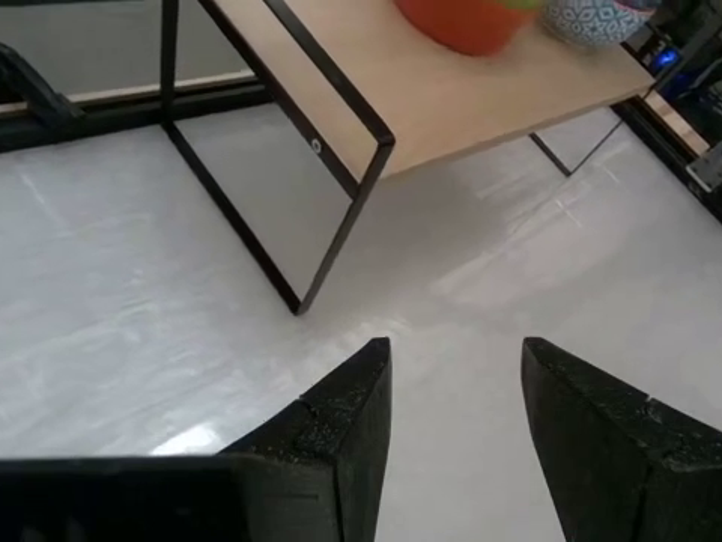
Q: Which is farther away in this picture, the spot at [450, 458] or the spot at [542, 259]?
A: spot at [542, 259]
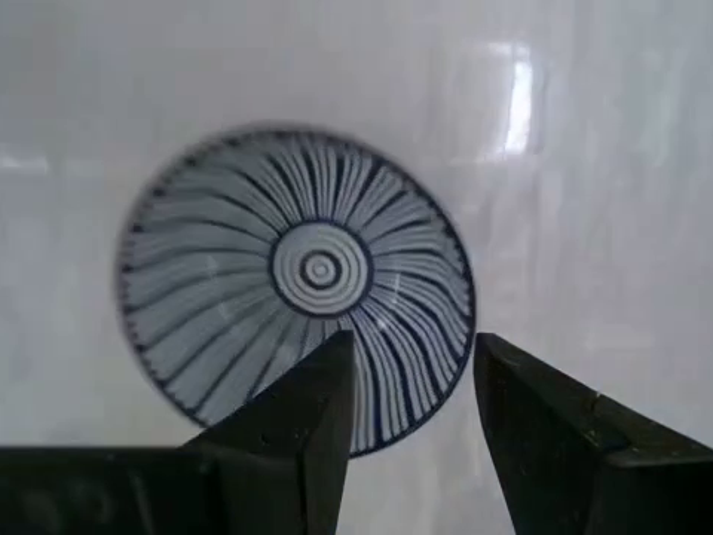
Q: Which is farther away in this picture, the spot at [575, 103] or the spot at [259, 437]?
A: spot at [575, 103]
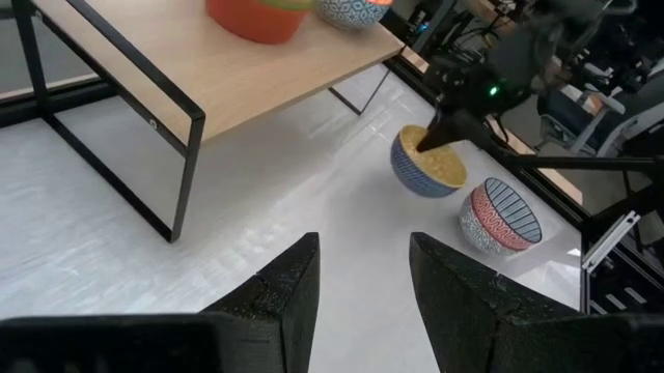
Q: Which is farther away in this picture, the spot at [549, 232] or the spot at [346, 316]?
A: spot at [549, 232]
